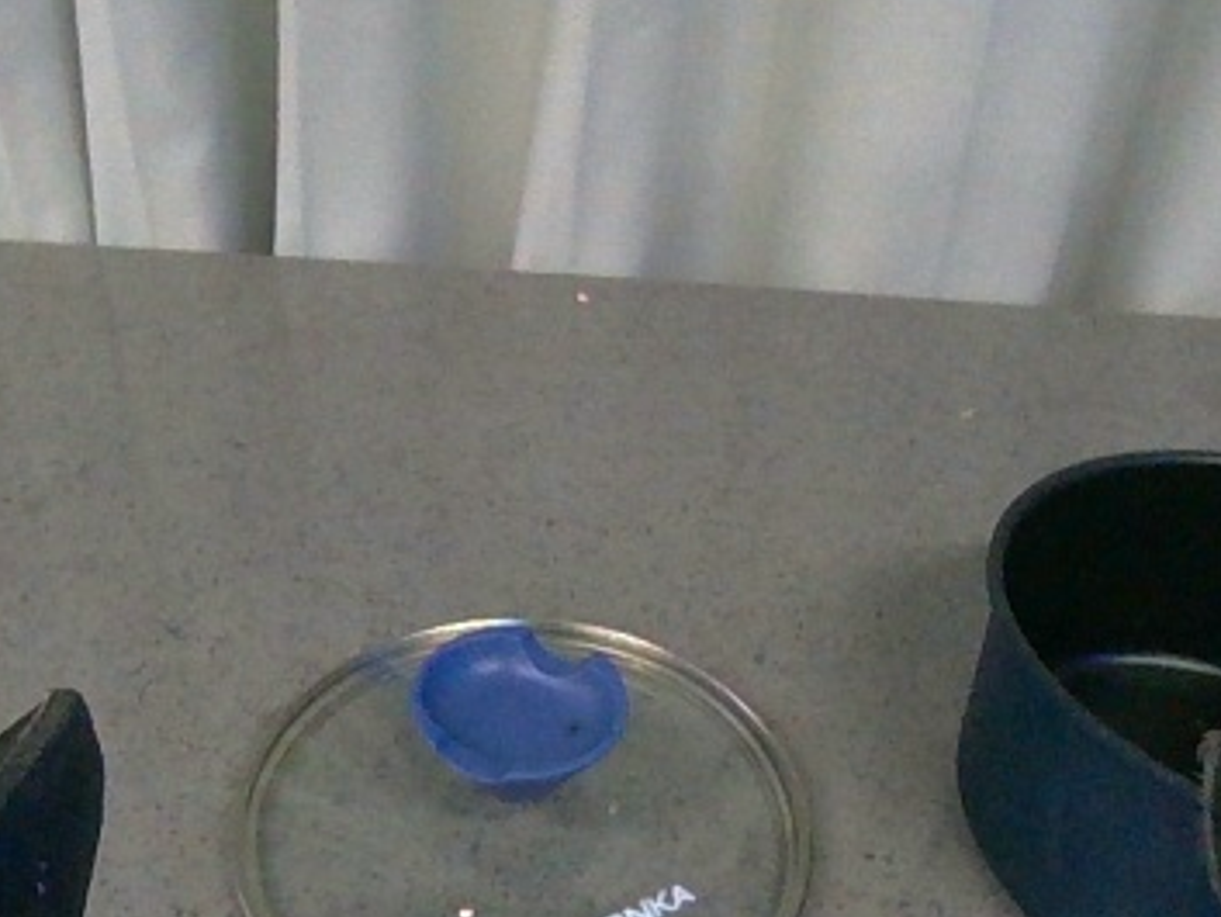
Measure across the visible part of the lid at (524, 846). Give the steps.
Actual span ≈ 16.6 cm
Endpoints: (243, 846), (811, 846)
Span in pixels = 811 - 243 = 568 px
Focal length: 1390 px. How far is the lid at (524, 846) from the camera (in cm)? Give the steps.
Distance from the camera = focal length × actual span / span in pixels = 1390 × 16.6 / 568 = 40.6 cm
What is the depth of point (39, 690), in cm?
45.7
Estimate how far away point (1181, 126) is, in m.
0.677
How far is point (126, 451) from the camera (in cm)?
58.6
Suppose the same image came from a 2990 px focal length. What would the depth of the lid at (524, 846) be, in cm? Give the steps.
Distance from the camera = focal length × actual span / span in pixels = 2990 × 16.6 / 568 = 87.4 cm
